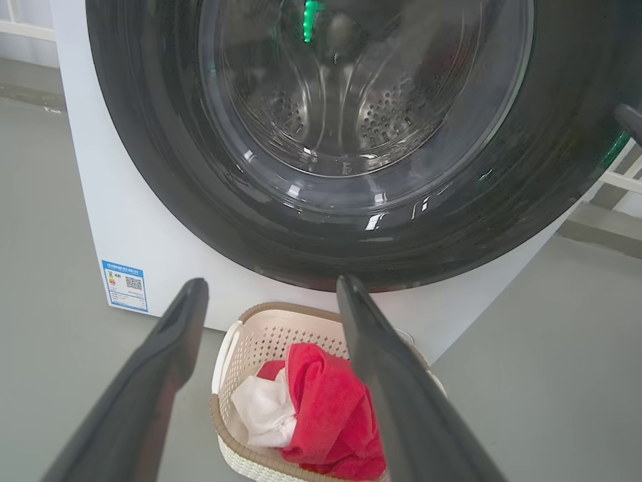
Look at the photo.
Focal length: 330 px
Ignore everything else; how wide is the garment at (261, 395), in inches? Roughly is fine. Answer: 3 in
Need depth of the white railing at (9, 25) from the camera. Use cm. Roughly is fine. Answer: 96 cm
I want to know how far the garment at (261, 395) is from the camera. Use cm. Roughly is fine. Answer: 47 cm
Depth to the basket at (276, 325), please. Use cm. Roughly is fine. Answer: 52 cm
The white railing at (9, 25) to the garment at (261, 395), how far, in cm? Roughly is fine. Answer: 132 cm
